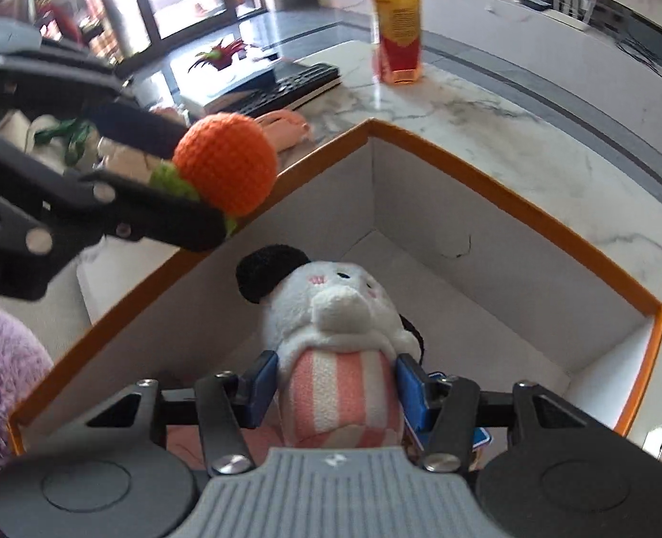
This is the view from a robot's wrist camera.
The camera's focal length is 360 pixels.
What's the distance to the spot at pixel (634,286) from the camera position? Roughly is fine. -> 14 centimetres
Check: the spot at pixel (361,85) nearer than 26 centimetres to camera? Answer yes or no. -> no
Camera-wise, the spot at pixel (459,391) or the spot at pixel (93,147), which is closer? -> the spot at pixel (459,391)
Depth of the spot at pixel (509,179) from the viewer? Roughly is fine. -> 34 centimetres
